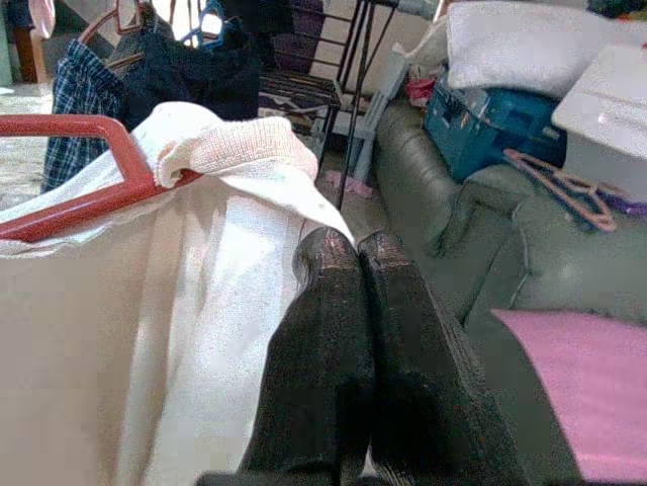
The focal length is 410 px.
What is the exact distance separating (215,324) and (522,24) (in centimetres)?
112.8

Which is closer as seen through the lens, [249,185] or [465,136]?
[249,185]

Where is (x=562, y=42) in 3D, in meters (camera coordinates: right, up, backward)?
(0.550, 0.455, -0.937)

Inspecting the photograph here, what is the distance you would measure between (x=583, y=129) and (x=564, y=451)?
2.085ft

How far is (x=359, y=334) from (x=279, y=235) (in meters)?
0.062

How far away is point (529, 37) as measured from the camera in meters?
0.955

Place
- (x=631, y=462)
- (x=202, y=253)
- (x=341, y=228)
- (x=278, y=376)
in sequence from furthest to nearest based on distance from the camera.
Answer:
(x=631, y=462) > (x=202, y=253) > (x=341, y=228) > (x=278, y=376)

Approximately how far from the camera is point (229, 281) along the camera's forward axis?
12.2 centimetres

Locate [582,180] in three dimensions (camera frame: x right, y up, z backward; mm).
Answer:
(545, 125, -856)

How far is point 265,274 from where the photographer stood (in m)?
0.115

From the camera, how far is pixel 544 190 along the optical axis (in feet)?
2.703

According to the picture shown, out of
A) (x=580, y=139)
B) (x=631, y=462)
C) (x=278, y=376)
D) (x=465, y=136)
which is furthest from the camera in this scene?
(x=465, y=136)

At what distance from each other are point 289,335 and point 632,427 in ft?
2.246

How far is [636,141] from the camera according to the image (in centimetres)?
76.4

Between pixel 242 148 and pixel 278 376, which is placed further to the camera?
pixel 242 148

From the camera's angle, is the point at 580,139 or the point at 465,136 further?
the point at 465,136

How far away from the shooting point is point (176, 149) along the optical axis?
12.2cm

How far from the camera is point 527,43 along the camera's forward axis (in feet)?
3.124

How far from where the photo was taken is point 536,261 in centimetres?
76.1

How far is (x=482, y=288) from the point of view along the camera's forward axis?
940 mm

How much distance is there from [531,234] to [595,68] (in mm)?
394

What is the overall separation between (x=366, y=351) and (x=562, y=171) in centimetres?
103.4

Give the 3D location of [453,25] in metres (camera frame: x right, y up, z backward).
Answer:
(0.344, 0.565, -1.076)
